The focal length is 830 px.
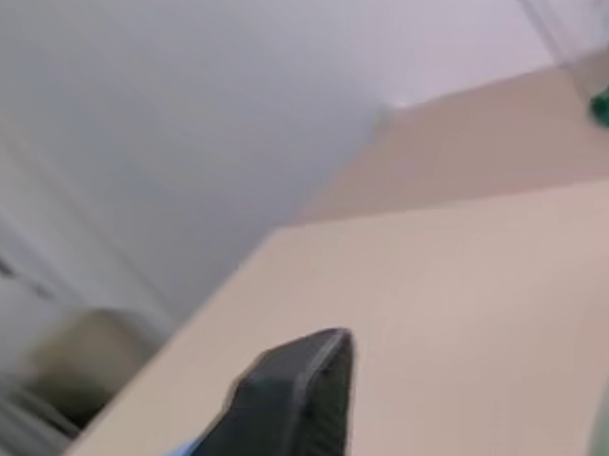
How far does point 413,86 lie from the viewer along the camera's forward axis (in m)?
0.885

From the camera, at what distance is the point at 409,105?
0.902 meters

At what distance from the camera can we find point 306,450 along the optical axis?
7.5 cm

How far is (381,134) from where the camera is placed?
0.886 meters

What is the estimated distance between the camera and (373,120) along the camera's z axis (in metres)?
0.955

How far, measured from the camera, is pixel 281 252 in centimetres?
81.0

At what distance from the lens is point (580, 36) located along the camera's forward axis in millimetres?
710

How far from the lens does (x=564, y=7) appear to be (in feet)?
2.300
